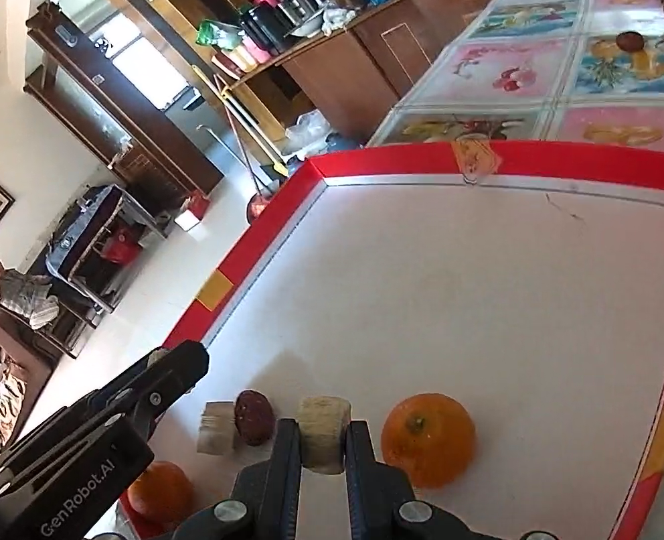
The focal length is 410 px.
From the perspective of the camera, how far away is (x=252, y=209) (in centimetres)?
236.6

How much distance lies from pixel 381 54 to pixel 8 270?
3.543 metres

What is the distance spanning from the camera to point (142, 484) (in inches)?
6.53

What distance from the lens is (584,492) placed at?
3.87 inches

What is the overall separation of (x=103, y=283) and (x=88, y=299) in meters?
0.346

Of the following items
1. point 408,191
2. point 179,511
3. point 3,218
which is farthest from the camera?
point 3,218

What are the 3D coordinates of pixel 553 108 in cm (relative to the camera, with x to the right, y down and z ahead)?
(15.6, -11.9, 24.8)

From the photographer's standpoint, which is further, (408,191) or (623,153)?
(408,191)

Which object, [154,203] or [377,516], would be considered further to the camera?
[154,203]

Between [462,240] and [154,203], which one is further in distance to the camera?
[154,203]

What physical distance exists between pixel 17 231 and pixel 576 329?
503.1 centimetres

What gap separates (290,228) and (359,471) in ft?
0.758

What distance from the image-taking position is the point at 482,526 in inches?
4.30

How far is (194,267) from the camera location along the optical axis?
2561mm

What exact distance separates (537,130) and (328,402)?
23.0cm

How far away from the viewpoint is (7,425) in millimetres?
3019

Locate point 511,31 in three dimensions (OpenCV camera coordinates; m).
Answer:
(0.197, -0.272, 0.372)

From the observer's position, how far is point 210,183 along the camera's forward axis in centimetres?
356.6

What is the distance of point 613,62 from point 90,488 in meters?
0.406

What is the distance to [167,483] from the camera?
170 mm

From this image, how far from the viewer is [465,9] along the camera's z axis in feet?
3.601

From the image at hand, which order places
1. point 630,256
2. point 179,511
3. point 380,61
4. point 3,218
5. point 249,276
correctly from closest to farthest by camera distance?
point 630,256
point 179,511
point 249,276
point 380,61
point 3,218

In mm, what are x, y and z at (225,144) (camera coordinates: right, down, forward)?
(-1097, -1334, 4088)
